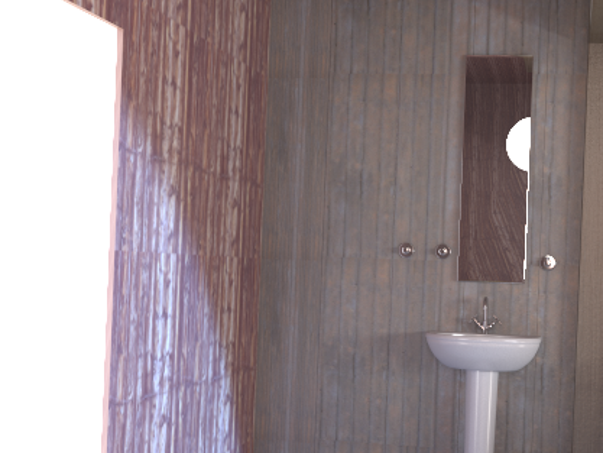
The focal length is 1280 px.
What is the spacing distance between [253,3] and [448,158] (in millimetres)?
1323

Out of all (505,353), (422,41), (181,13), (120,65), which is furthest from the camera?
(422,41)

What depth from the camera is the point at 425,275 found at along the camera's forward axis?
22.7 feet

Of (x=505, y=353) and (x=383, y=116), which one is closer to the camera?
(x=505, y=353)

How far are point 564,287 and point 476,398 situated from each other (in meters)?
0.76

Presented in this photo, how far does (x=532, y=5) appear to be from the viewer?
684 cm

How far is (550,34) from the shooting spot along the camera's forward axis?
6816 mm

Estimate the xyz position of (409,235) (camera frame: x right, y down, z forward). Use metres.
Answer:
(0.58, 0.05, 6.93)

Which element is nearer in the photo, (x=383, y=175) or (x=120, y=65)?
(x=120, y=65)

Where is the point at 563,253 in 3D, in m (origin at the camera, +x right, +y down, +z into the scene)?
(1.37, 0.15, 6.76)

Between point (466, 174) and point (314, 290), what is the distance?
1.03m

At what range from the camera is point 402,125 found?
6.96m

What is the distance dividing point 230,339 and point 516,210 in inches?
65.0

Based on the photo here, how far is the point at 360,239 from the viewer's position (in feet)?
22.9

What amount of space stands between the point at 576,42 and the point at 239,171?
1.89m

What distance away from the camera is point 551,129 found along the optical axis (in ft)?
22.3

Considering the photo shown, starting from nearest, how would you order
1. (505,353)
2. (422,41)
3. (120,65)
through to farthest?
(120,65)
(505,353)
(422,41)

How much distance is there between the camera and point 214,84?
20.2 ft

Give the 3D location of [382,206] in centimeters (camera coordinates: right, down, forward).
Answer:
(44, -11, 697)

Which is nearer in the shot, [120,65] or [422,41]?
[120,65]

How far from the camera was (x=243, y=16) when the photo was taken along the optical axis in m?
6.61

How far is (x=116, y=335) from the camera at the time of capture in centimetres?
497

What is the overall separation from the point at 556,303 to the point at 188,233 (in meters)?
2.10
